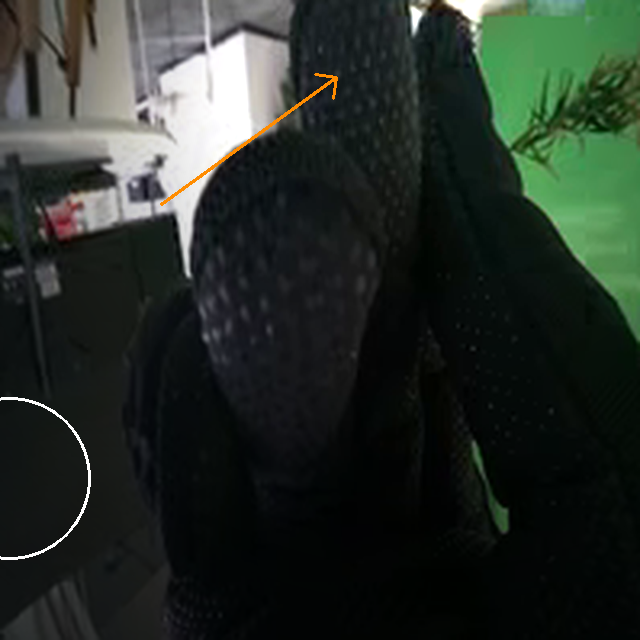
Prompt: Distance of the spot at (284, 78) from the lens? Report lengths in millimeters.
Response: ~3238 millimeters.

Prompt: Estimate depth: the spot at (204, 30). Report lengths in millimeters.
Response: ~2888 millimeters.

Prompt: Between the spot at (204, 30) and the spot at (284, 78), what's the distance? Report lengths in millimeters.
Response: ~699 millimeters.

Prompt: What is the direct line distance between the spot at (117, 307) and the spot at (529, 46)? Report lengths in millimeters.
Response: ~1204 millimeters.

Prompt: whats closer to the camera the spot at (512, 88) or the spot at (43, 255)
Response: The spot at (43, 255).

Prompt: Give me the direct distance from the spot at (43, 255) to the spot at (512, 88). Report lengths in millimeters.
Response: ~1253 millimeters.

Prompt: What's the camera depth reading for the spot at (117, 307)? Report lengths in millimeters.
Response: ~765 millimeters.

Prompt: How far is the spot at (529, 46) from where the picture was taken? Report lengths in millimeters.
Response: ~1093 millimeters.

